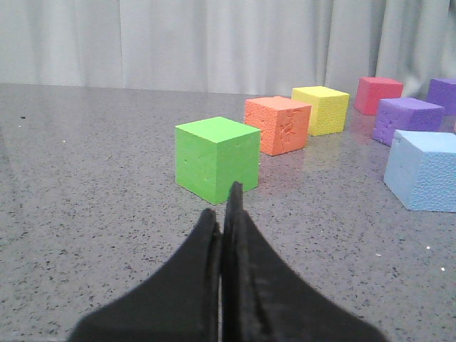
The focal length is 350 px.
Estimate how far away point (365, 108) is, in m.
0.647
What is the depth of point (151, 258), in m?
0.248
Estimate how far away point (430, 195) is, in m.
0.323
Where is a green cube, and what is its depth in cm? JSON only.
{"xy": [217, 149], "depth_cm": 30.1}
